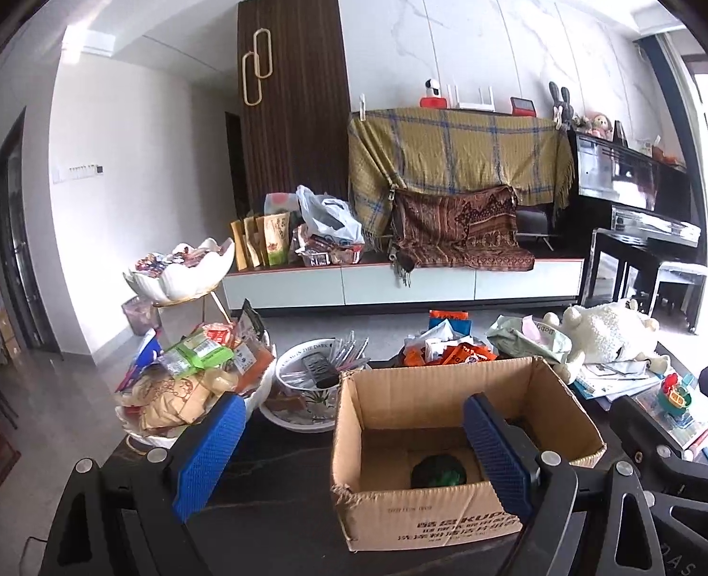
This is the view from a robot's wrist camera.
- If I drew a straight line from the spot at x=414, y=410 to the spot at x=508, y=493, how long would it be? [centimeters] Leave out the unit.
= 25
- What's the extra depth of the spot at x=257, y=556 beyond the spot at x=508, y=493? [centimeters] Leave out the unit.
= 15
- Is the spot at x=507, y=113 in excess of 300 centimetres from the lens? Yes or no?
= no
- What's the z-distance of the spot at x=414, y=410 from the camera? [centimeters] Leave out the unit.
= 30
